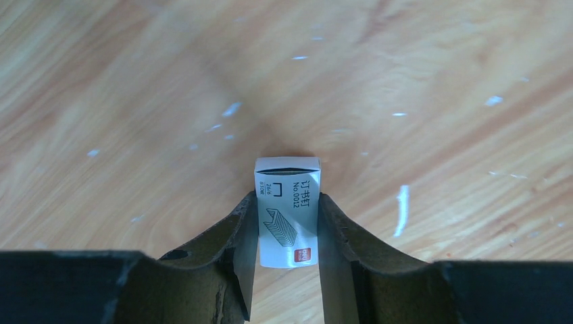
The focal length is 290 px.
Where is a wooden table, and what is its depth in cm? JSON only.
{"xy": [135, 101], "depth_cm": 13.0}
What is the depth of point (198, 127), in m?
0.136
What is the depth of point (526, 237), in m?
0.175
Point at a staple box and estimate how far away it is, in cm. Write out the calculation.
Pixel: (286, 216)
Edges: (287, 156), (287, 268)
Apparent size = 268 - 156 = 112 px
Real size ≈ 5.6 cm
Depth = focal length · real size / apparent size = 290 · 5.6 / 112 = 14.5 cm
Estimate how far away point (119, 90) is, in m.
0.128
